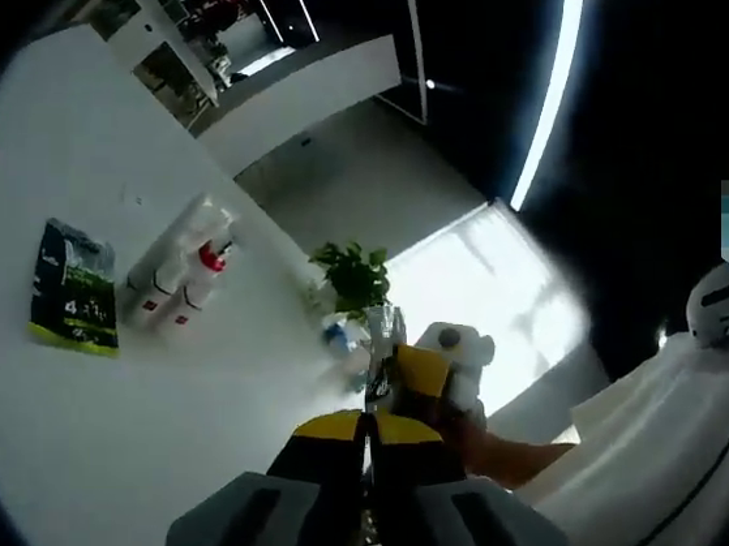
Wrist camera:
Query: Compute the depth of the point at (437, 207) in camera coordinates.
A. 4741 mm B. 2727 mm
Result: B
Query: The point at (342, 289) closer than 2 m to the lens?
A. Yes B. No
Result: A
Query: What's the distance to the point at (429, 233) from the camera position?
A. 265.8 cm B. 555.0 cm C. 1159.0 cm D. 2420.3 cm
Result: A
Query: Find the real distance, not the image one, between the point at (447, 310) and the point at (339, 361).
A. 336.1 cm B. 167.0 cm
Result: B
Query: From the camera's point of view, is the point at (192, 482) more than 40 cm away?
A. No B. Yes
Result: A
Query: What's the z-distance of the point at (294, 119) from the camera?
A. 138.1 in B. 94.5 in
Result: B
